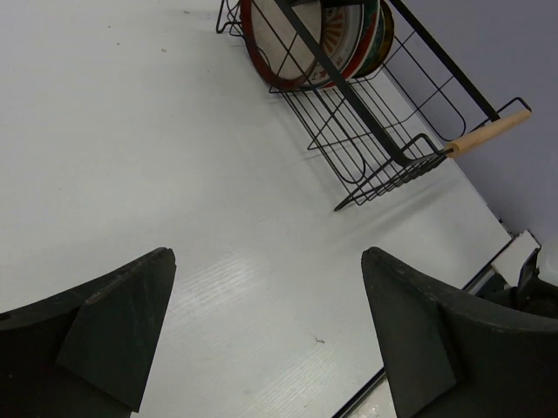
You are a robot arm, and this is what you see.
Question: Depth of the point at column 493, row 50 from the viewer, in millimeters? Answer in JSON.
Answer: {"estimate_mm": 677}

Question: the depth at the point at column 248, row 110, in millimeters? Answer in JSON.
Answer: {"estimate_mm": 524}

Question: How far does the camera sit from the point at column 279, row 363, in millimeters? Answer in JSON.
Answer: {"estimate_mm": 369}

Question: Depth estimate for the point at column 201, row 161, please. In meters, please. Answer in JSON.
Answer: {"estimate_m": 0.443}

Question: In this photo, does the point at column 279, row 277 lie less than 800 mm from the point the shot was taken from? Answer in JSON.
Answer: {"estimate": true}

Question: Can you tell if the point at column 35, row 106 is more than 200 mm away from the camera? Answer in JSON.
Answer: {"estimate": true}

